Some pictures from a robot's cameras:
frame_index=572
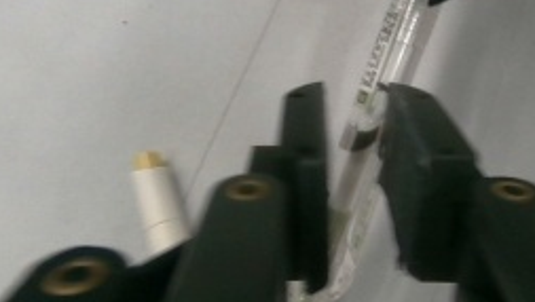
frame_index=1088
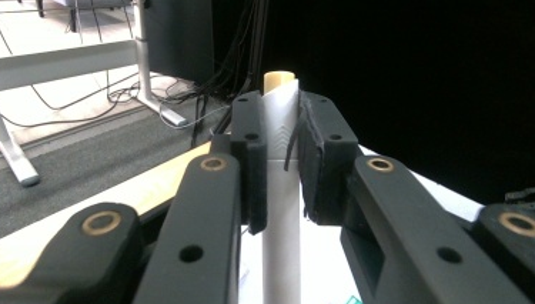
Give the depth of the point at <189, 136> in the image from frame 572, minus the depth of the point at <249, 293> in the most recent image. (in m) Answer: -0.140 m.
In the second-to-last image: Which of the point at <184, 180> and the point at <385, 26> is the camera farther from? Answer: The point at <184, 180>.
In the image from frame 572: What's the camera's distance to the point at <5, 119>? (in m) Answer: Approximately 0.200 m.
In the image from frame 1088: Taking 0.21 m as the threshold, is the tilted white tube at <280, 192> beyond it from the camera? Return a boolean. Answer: False
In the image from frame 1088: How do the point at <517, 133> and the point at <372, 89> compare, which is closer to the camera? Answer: The point at <517, 133>.
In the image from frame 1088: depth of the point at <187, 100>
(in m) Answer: Approximately 2.058 m.
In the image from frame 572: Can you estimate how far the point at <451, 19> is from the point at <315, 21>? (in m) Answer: Approximately 0.051 m.
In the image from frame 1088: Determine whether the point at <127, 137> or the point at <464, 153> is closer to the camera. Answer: The point at <464, 153>.
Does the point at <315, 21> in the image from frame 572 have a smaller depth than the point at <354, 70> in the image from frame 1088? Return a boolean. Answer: True
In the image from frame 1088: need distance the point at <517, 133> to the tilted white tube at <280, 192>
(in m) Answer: Approximately 1.296 m.
